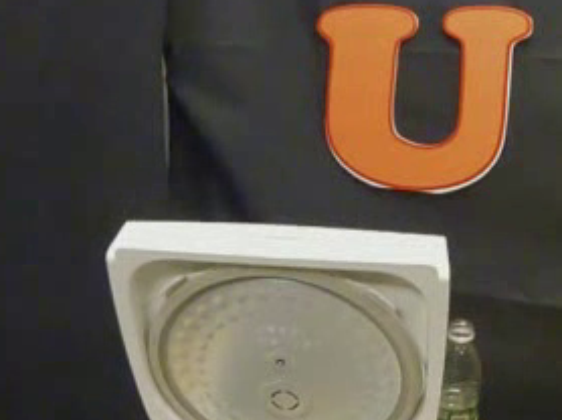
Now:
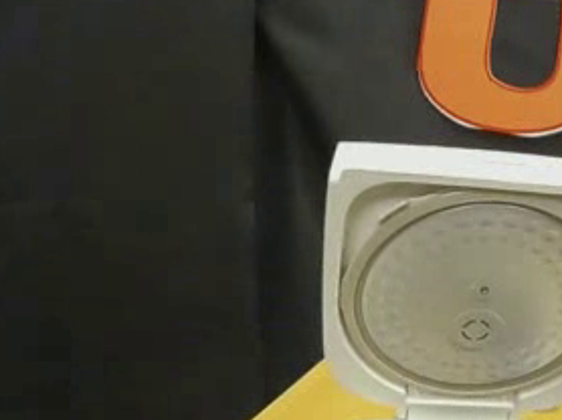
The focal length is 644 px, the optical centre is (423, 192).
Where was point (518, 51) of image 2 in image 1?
[420, 107]
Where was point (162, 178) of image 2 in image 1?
[84, 245]
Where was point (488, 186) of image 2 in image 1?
[252, 262]
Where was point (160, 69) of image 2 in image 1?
[75, 142]
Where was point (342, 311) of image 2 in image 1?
[156, 381]
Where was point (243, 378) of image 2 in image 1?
out of view
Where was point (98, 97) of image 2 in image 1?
[15, 172]
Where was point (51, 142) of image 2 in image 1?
out of view
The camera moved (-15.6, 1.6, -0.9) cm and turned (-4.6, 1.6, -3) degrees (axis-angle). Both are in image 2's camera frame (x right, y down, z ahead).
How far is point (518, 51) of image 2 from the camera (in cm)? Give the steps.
Same point in image 1: (420, 107)
Lens distortion: too large to triangulate
Depth by eye ≈ 88.4 cm
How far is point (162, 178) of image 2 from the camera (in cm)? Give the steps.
Same point in image 1: (84, 245)
Lens distortion: too large to triangulate
Depth by eye ≈ 83.5 cm
